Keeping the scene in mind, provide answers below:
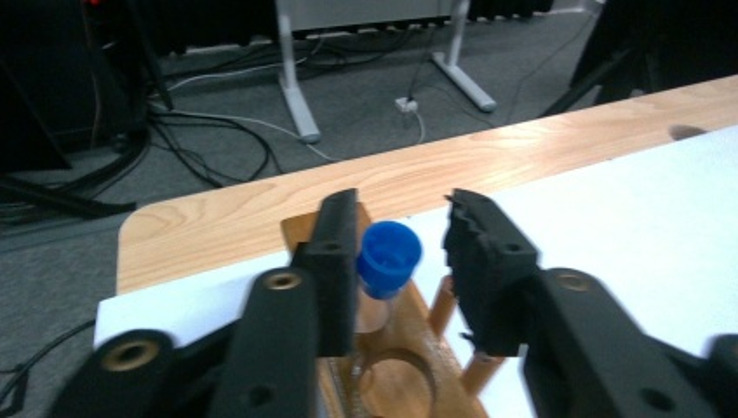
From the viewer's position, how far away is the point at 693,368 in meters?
0.060

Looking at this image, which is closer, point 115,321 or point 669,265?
point 115,321

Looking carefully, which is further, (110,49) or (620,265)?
(110,49)

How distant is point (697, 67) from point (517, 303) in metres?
1.514

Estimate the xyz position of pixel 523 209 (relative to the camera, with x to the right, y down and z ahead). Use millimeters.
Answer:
(116, 1, 282)

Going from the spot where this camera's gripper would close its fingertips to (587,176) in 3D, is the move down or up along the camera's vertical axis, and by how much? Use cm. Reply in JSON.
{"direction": "up", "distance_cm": 3.3}

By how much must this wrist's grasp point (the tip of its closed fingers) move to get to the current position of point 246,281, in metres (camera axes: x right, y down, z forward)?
(-0.084, 0.037, 0.116)

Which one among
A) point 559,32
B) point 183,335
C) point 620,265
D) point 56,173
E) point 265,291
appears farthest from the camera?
point 559,32

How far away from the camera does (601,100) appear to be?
144.3 centimetres

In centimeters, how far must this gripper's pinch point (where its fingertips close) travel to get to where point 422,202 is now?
19.9

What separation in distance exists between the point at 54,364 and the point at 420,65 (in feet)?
5.432

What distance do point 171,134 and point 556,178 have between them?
134.1 cm

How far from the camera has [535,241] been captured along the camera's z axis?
0.855 feet

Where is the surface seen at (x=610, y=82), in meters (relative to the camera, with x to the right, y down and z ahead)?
(0.894, -0.465, 1.380)

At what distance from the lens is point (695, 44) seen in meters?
1.129

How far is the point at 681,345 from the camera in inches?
8.33

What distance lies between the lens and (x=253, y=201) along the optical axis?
0.301 m

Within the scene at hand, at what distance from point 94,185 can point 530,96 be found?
64.58 inches

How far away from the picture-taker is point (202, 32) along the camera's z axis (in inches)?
66.17

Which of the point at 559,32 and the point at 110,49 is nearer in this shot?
the point at 110,49

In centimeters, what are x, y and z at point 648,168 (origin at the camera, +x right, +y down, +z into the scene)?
(24.2, -3.5, 32.3)

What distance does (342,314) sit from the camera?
7.9 cm

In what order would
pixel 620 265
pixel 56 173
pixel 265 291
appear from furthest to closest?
pixel 56 173
pixel 620 265
pixel 265 291

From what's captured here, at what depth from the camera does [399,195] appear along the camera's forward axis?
1.024 feet

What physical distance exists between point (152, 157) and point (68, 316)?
0.564m

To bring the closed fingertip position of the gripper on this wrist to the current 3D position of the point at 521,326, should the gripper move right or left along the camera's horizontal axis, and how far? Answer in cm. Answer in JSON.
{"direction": "right", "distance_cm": 2.2}

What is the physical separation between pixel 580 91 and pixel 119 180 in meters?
1.603
